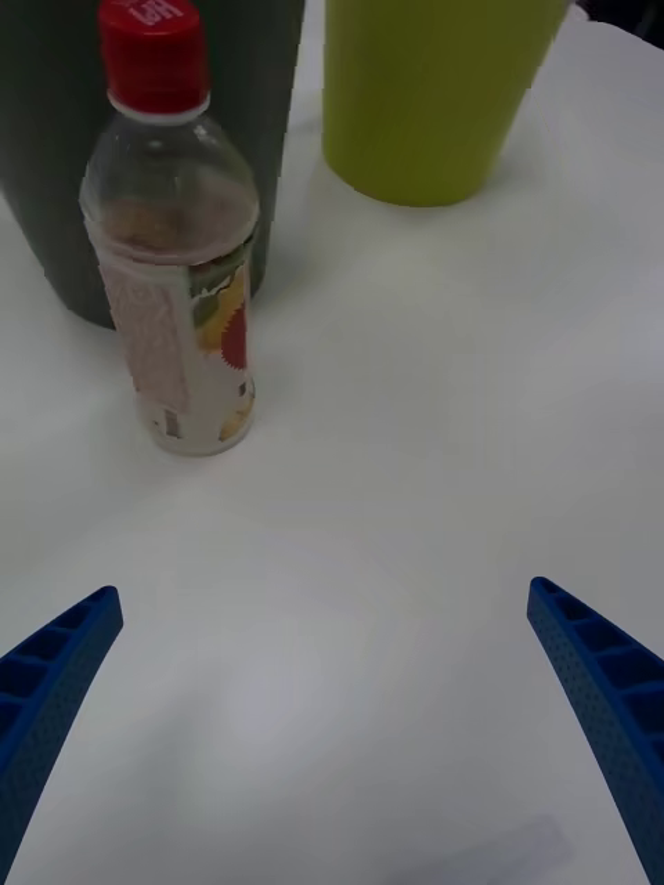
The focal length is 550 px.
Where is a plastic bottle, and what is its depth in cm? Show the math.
Pixel: (174, 250)
Edge pixels: (92, 246), (257, 199)
Size in the image = √((257 − 92)² + (246 − 199)²) = 172 px
Real size ≈ 6.6 cm
Distance = focal length × real size / size in the image = 550 × 6.6 / 172 = 21.1 cm
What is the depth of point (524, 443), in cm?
35.2
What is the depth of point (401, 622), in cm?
28.5
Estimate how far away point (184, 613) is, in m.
0.277
